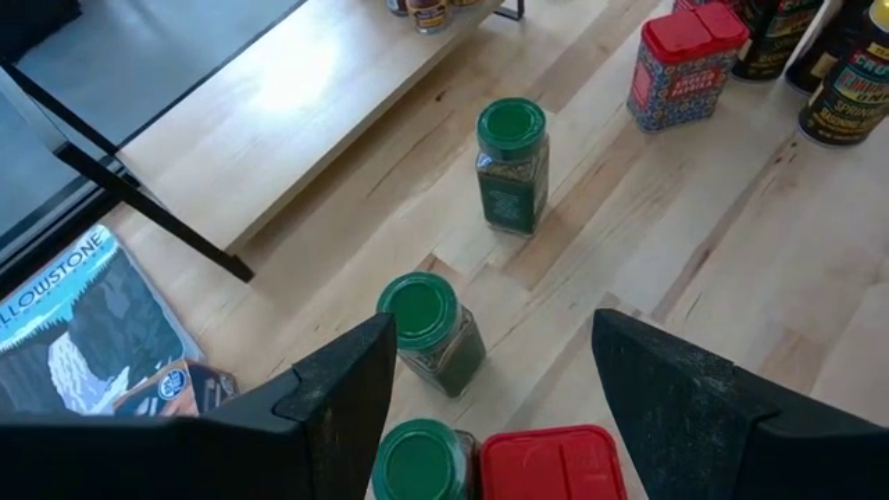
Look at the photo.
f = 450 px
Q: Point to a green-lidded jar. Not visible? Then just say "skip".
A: (418, 465)
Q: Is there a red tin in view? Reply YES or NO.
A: YES
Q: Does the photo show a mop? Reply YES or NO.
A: NO
